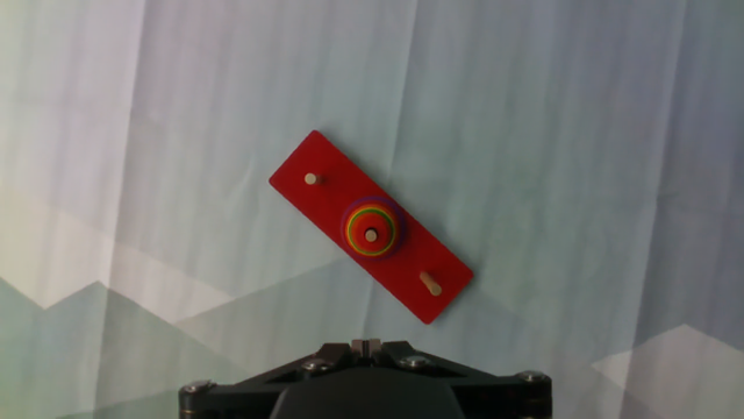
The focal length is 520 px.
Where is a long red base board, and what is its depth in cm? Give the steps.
Pixel: (323, 198)
Endpoints: (290, 154), (451, 299)
Size in pixels = sqrt((451 - 290)^2 + (299 - 154)^2) = 217 px
Real size: about 17.8 cm
Distance from the camera = focal length * real size / size in pixels = 520 * 17.8 / 217 = 42.7 cm
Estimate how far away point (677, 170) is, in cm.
44.0
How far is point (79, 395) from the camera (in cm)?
44.3
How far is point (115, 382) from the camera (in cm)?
44.3
